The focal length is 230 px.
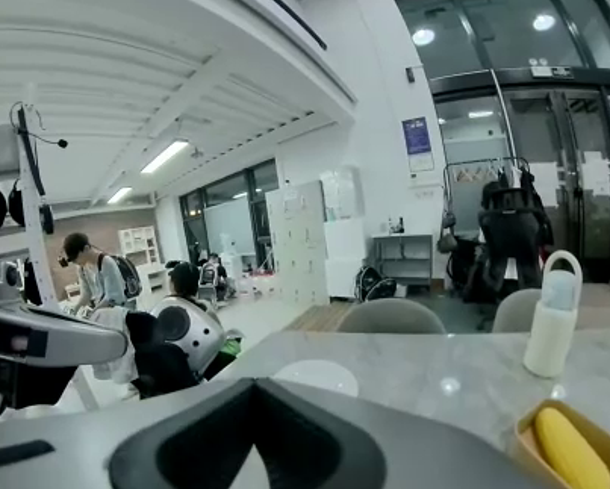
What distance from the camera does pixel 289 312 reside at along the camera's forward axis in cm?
304.6

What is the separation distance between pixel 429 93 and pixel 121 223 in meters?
5.965

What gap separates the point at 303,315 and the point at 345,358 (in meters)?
2.461

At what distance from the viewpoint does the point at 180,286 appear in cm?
117.6

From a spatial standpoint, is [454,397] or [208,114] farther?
[208,114]

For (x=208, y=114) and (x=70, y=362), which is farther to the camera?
(x=208, y=114)

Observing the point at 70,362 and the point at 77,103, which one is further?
the point at 77,103

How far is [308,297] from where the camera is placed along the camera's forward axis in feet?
10.679

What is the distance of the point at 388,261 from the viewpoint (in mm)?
2953

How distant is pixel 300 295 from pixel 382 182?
192.0 cm

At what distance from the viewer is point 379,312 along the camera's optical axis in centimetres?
61.7

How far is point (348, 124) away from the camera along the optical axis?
3.093 metres

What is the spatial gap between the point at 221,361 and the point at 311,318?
69.57 inches

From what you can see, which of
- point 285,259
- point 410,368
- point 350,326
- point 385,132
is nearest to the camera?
point 410,368

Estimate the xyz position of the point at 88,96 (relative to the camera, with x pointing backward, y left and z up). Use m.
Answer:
(-1.381, 1.938, 1.508)

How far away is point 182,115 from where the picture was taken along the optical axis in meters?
2.407

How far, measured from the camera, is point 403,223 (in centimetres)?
290.4

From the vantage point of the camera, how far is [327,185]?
3.065 metres

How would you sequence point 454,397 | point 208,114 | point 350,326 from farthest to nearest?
point 208,114
point 350,326
point 454,397

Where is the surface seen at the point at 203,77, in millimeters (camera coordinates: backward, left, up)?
(-1724, 843, 1552)

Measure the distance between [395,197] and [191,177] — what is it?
391.9 centimetres

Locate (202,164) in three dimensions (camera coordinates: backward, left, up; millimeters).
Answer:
(-4287, 2049, 1702)

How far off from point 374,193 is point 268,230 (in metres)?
2.071
